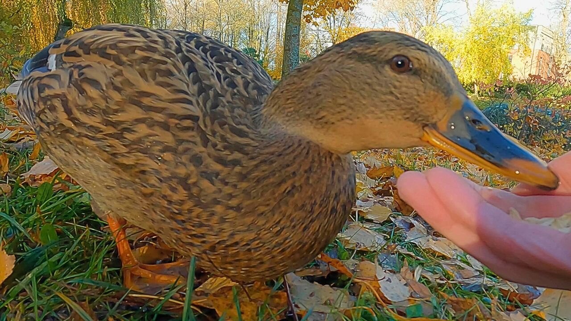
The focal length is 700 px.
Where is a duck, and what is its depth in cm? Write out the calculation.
Position in the image: (244, 136)
Edges: (24, 120), (556, 176)
Size in pixels = sqrt((556 - 24)^2 + (176 - 120)^2) = 535 px
True size ≈ 31.0 cm
Depth = focal length * true size / size in pixels = 700 * 31.0 / 535 = 40.6 cm
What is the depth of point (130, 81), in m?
0.434
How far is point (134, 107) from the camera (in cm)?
42.4
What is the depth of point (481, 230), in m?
0.339
